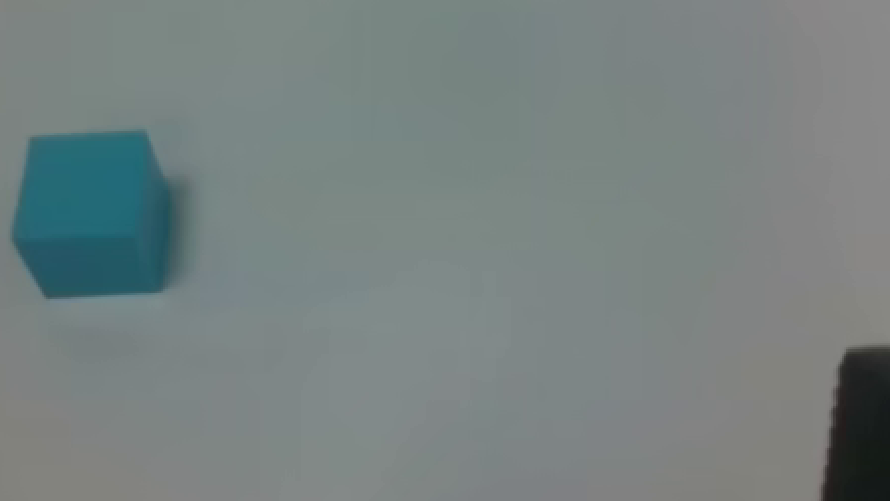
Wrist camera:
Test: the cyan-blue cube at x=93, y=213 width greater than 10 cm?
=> No.
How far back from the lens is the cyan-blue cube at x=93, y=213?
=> The camera is 39.4 cm from the cyan-blue cube at x=93, y=213.
